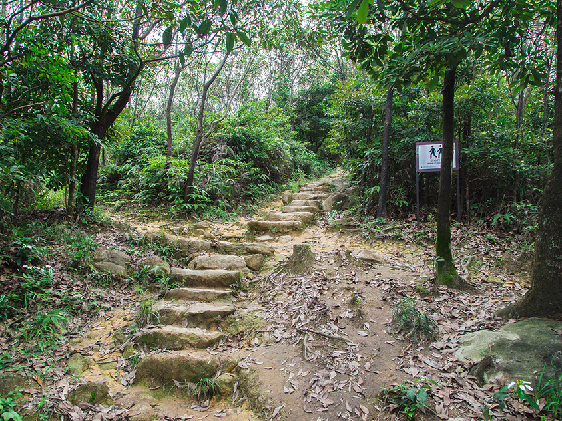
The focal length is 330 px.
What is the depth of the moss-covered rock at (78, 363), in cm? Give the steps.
Endpoints: (68, 371), (88, 358)
True span ≈ 24.5 cm
Span in pixels = √((88 − 68)² + (371 − 358)²) = 24 px
Depth = focal length × true span / span in pixels = 330 × 24.5 / 24 = 336.9 cm
